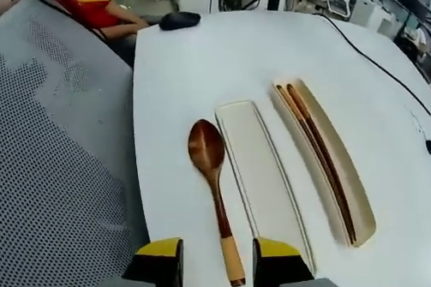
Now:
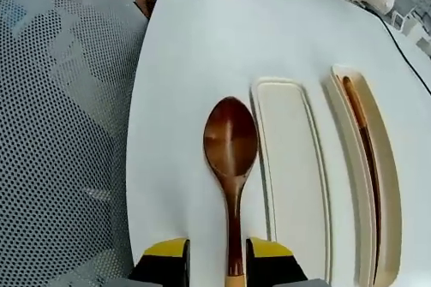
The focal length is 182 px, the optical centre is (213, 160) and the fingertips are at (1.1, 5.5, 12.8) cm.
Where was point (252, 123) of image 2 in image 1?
[218, 135]
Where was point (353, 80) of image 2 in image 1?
[295, 85]
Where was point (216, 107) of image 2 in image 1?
[193, 128]
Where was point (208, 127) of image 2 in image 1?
[190, 142]
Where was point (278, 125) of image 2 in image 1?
[238, 133]
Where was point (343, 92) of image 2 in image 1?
[286, 96]
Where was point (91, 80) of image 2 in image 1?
[88, 121]
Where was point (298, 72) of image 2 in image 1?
[250, 89]
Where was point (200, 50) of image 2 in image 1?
[176, 89]
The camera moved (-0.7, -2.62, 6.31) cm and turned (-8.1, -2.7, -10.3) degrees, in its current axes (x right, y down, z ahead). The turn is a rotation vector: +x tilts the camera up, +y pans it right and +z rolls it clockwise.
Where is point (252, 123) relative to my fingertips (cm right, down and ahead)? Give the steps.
Match in image 1: (218, 135)
Lens distortion: too large to triangulate
Depth by eye ≈ 13.3 cm
Right of the camera ≈ 3.0 cm
Down from the camera ≈ -2.8 cm
Offset = (right, down, depth) - fingertips = (3.0, -2.8, 13.3) - (1.1, 5.5, 12.8) = (1.9, -8.3, 0.5) cm
Between the fingers? no
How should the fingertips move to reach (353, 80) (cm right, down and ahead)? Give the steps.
Match in image 1: (295, 85)
Lens distortion: too large to triangulate
Depth by eye ≈ 14.2 cm
Right of the camera ≈ 15.7 cm
Down from the camera ≈ -9.0 cm
Offset = (right, down, depth) - fingertips = (15.7, -9.0, 14.2) - (1.1, 5.5, 12.8) = (14.6, -14.5, 1.4) cm
Between the fingers? no
